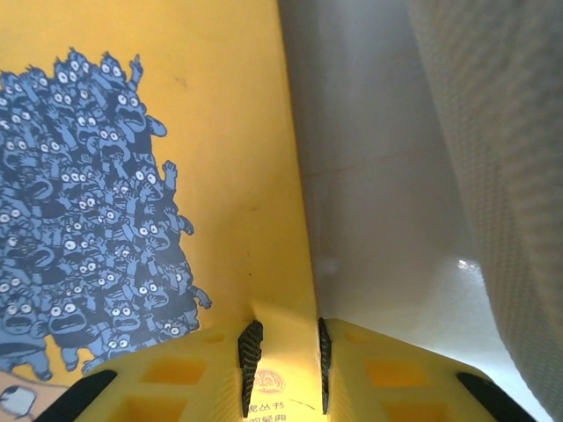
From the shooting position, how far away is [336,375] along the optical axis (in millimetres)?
70

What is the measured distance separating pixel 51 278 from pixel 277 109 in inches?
2.75

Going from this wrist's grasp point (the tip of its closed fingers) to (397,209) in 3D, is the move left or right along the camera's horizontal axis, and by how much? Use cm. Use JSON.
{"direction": "right", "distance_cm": 2.5}

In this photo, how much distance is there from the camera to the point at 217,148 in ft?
0.241

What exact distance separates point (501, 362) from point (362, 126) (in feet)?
0.233

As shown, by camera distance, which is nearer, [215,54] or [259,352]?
[215,54]

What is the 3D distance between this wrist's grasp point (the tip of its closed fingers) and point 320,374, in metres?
0.015

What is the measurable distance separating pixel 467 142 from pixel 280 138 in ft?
0.117

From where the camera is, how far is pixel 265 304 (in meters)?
0.086

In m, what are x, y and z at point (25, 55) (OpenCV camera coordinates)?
(-0.053, -0.033, 0.072)

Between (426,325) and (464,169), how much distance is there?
4.3cm

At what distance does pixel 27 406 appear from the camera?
10.0 centimetres

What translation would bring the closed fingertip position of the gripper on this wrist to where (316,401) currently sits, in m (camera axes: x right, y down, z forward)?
(0.009, 0.019, 0.001)

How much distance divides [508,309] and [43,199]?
0.109 meters

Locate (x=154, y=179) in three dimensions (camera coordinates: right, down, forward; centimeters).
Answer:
(-2.8, -0.7, 7.7)

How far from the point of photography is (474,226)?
0.073 metres

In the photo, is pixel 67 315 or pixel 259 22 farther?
pixel 67 315

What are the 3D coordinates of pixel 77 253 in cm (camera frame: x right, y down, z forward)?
(-4.9, 1.0, 8.3)

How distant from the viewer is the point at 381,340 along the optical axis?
0.076 metres

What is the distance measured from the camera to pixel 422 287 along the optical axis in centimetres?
8.3

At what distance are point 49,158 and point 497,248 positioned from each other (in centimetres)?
9.8

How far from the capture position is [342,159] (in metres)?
0.073

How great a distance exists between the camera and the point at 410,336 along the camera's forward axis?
9.1 cm
